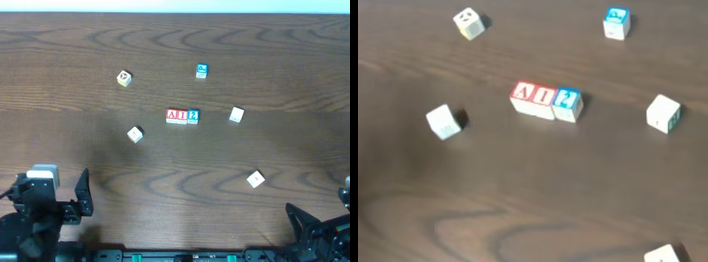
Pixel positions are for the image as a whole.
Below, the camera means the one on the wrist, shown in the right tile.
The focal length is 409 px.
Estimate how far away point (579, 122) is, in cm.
54.3
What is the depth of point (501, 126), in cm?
55.9
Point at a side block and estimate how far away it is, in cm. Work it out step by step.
Location: (665, 113)
Edges: (649, 106), (678, 121)
Span in the image = sqrt((678 - 649)**2 + (121 - 106)**2) = 33 px
Physical span ~ 4.1 cm
Distance from the camera = focal length * physical span / span in the image = 409 * 4.1 / 33 = 50.8 cm
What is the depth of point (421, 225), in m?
0.52
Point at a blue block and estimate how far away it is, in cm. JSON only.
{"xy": [615, 23], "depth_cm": 56.7}
